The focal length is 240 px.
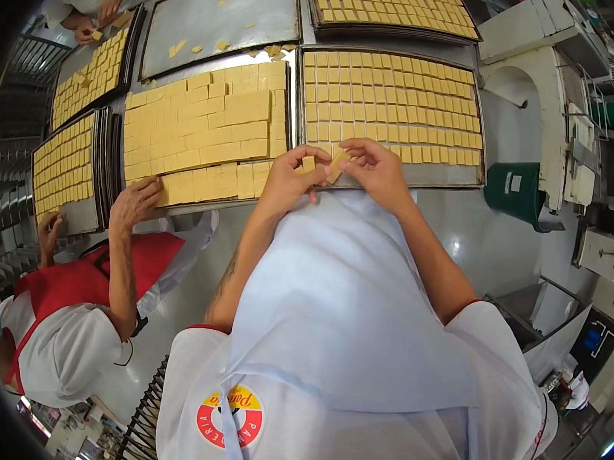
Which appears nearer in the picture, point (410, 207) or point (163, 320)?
point (410, 207)

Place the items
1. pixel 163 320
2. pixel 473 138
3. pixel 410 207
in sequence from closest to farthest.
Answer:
pixel 410 207
pixel 473 138
pixel 163 320

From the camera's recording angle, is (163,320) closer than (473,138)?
No

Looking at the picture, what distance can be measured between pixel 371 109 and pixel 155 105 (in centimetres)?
48.6

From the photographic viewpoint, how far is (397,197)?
0.336 meters

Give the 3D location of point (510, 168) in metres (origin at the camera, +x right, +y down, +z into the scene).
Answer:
(1.228, -0.373, 0.998)

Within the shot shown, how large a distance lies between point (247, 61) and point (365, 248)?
476 mm

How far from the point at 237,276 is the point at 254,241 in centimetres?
6.3

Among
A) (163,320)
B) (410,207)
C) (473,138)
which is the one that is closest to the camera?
(410,207)

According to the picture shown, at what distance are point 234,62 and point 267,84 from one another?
11.4 centimetres

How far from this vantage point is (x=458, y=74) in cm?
38.8

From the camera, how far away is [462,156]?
17.30 inches

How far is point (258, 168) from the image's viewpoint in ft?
1.557

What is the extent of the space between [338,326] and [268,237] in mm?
200

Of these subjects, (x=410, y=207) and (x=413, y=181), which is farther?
(x=413, y=181)

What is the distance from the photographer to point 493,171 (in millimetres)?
1139

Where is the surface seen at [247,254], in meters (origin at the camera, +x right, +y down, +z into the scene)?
(-0.090, 0.037, 0.347)

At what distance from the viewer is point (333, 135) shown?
17.31 inches

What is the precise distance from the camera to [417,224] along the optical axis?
330 mm

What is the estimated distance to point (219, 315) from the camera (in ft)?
1.119

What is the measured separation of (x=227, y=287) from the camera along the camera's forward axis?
0.349 meters

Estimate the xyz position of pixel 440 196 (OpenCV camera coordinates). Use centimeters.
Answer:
(84.2, -21.1, 130.8)

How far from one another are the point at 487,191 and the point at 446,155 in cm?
123.2
